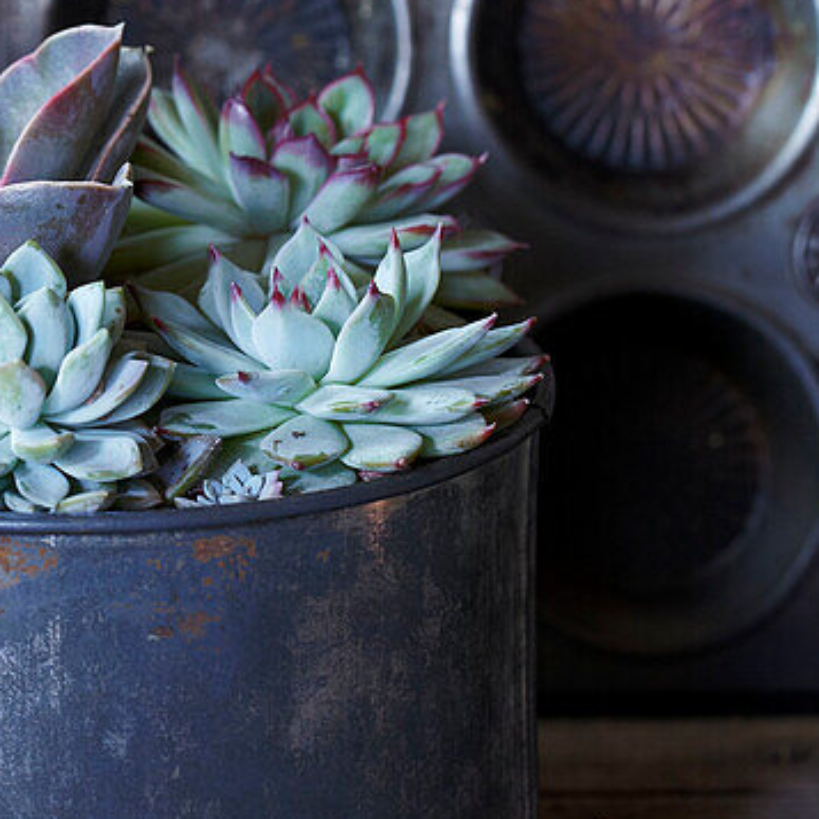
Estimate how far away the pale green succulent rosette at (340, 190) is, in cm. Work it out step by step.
Opposite edges: (124, 230), (518, 246)
True size ≈ 6.9 cm
Size in the image = sqrt((518 - 124)^2 + (246 - 230)^2) = 394 px
Focal length ≈ 5680 px
Depth = focal length * true size / size in the image = 5680 * 6.9 / 394 = 99.5 cm
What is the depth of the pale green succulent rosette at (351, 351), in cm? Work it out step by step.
Opposite edges: (169, 378), (540, 376)
True size ≈ 6.3 cm
Size in the image = sqrt((540 - 169)^2 + (378 - 376)^2) = 371 px
Depth = focal length * true size / size in the image = 5680 * 6.3 / 371 = 96.5 cm
